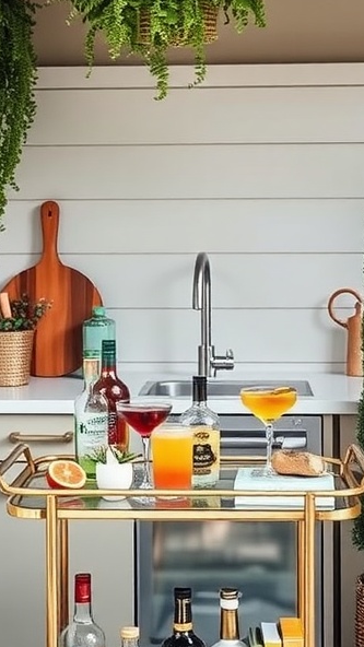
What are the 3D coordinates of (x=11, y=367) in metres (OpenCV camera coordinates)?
(-0.52, 0.14, 4.25)

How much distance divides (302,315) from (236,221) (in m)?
0.38

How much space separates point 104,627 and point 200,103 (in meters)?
1.73

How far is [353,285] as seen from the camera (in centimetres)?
459

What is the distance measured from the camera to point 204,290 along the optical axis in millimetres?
4235

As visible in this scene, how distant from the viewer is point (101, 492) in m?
2.83

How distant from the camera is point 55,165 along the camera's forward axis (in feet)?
15.0

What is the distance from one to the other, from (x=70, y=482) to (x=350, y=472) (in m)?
0.63

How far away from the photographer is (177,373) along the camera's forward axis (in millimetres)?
4593

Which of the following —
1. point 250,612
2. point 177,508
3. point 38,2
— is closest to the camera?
point 177,508

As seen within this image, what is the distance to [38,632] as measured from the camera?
3.96 meters

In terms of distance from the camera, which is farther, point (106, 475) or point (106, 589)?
point (106, 589)

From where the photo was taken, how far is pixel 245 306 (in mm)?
4608

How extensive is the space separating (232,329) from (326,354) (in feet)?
1.06

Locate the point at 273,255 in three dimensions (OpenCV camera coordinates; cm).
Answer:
(30, -23, 460)

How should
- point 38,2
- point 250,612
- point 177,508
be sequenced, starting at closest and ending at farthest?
point 177,508
point 250,612
point 38,2

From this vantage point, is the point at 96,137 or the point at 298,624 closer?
the point at 298,624

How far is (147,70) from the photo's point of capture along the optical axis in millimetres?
4547

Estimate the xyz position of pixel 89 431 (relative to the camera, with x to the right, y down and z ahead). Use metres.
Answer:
(-0.20, 0.23, 2.97)

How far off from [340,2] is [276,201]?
0.69 m

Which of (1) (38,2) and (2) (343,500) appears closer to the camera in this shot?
(2) (343,500)

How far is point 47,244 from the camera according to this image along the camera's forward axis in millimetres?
4565

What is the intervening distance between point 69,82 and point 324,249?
100 centimetres
